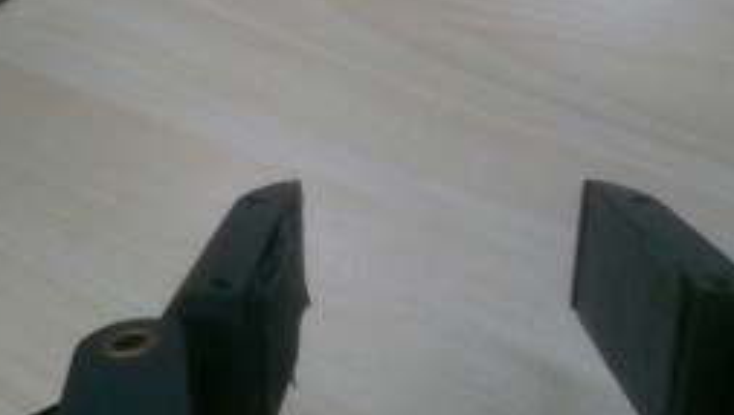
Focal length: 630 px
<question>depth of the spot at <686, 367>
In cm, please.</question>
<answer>Approx. 7.3 cm</answer>
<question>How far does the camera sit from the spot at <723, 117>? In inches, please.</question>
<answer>Approx. 6.2 in</answer>
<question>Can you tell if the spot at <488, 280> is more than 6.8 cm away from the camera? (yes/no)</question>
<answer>Yes</answer>
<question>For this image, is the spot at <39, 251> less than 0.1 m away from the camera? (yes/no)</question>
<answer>No</answer>
